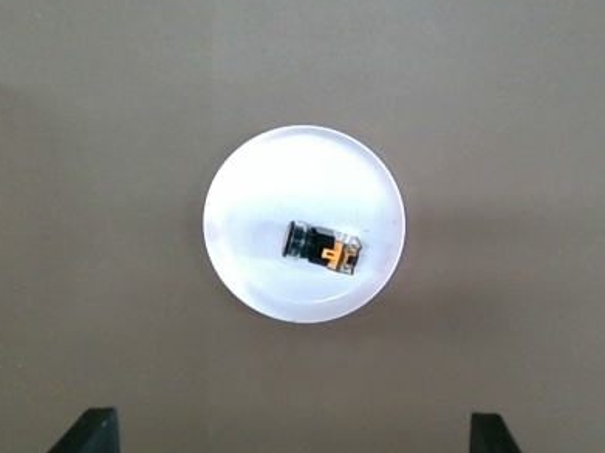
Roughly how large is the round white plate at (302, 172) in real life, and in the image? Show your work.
Real size ≈ 18.5 cm
Edge pixels: (203, 224), (404, 224)
Apparent size = 404 - 203 = 201 px
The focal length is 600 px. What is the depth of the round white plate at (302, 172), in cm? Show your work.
Depth = focal length × real size / apparent size = 600 × 18.5 / 201 = 55.2 cm
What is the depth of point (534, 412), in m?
0.599
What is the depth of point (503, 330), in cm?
58.3
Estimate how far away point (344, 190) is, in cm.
55.7
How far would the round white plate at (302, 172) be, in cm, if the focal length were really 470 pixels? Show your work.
Depth = focal length × real size / apparent size = 470 × 18.5 / 201 = 43.3 cm
